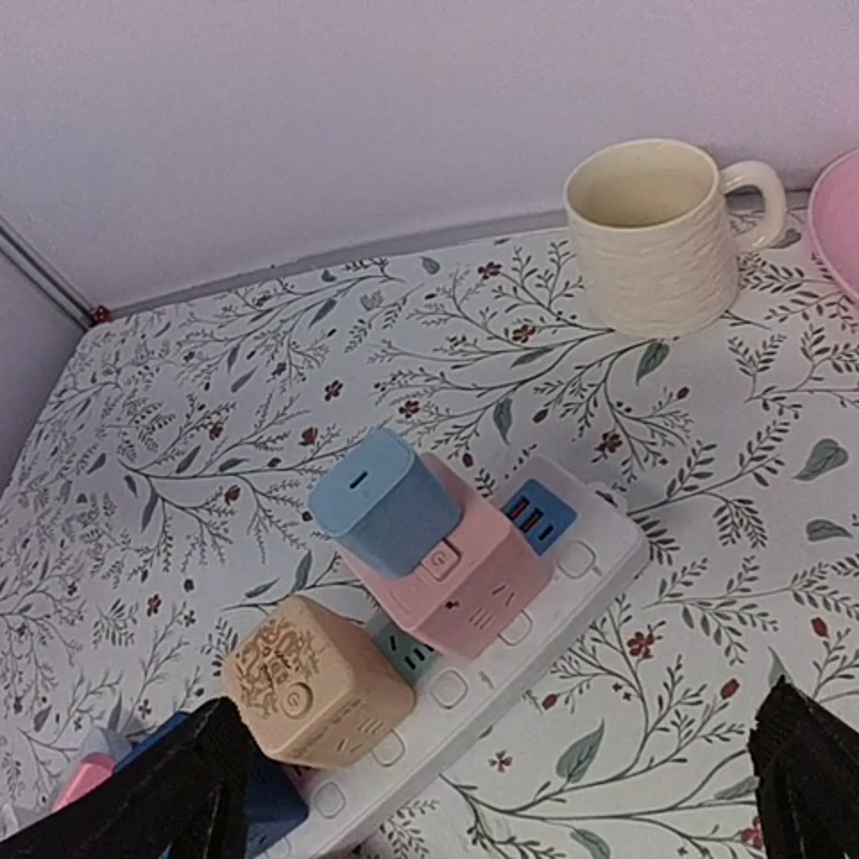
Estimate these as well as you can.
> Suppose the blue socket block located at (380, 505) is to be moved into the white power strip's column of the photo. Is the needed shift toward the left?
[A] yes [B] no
[B] no
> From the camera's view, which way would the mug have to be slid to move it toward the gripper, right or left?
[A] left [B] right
[A] left
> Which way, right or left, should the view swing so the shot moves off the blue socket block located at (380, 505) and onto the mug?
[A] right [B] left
[A] right
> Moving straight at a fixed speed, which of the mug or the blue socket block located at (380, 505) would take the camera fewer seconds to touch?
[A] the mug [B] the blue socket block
[B] the blue socket block
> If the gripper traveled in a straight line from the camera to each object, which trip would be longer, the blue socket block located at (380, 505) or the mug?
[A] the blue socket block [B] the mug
[B] the mug
